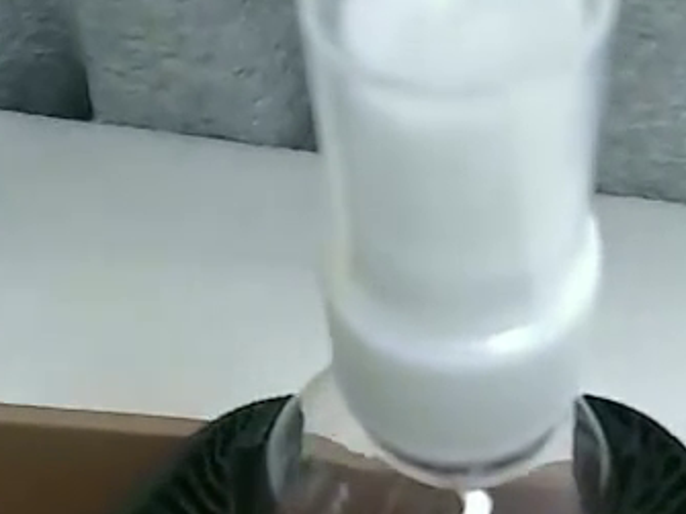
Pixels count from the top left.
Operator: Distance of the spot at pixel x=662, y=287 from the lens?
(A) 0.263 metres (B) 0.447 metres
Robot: (A)
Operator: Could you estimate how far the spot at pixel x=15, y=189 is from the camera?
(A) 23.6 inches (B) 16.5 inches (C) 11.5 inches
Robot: (C)
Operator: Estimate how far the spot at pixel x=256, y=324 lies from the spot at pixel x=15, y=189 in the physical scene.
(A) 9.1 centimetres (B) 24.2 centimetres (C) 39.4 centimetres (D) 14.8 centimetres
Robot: (A)
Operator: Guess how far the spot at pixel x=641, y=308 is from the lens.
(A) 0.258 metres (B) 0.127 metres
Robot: (A)
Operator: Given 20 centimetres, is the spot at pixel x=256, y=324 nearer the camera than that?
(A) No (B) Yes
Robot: (A)
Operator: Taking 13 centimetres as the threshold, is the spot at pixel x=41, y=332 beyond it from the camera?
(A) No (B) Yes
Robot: (B)
